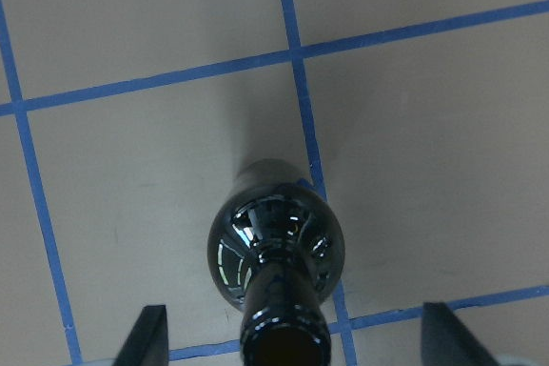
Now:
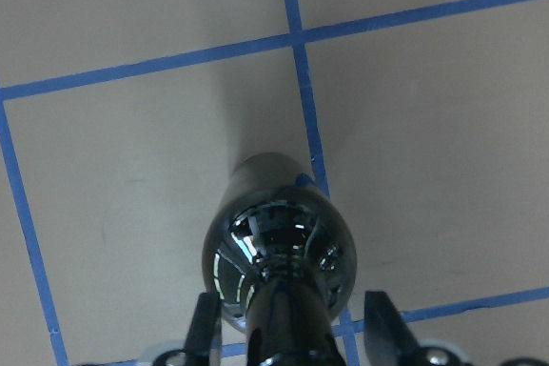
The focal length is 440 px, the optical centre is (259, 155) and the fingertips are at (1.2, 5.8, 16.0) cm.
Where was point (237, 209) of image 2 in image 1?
[238, 203]
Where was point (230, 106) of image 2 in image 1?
[234, 116]
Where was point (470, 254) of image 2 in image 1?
[461, 255]
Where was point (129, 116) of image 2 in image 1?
[142, 126]
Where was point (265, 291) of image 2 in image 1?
[262, 273]
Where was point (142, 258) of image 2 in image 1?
[152, 257]
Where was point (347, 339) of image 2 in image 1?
[345, 336]
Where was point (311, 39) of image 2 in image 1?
[309, 55]
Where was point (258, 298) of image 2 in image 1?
[255, 280]
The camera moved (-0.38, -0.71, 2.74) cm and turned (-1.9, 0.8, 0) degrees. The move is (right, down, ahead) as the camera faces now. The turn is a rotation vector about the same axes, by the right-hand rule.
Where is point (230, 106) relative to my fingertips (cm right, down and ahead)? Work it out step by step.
Match in image 1: (234, 116)
Lens distortion: small
Corrected for the turn = (234, 116) rotated by (1.9, -0.8, 0) degrees = (228, 101)
Parallax in y = 101 - 106 = -5 px, too small to triangulate
Depth by eye ≈ 34.6 cm
Right of the camera = (x - centre x) × depth / focal length = (230 - 259) × 34.6 / 440 = -2.3 cm
Down from the camera = (y - centre y) × depth / focal length = (106 - 155) × 34.6 / 440 = -3.9 cm
From the fingertips = (right, down, depth) - fingertips = (-2.3, -3.9, 34.6) - (1.2, 5.8, 16.0) = (-3.5, -9.7, 18.6) cm
If I closed now, would that point be between the fingertips? no
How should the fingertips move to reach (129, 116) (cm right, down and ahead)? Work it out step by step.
Match in image 1: (142, 126)
Lens distortion: small
Corrected for the turn = (142, 126) rotated by (1.9, -0.8, 0) degrees = (135, 111)
Parallax in x = 135 - 129 = 6 px, too small to triangulate
Depth by eye ≈ 34.7 cm
Right of the camera = (x - centre x) × depth / focal length = (129 - 259) × 34.7 / 440 = -10.3 cm
Down from the camera = (y - centre y) × depth / focal length = (116 - 155) × 34.7 / 440 = -3.1 cm
From the fingertips = (right, down, depth) - fingertips = (-10.3, -3.1, 34.7) - (1.2, 5.8, 16.0) = (-11.5, -8.9, 18.7) cm
If I closed now, would that point be between the fingertips? no
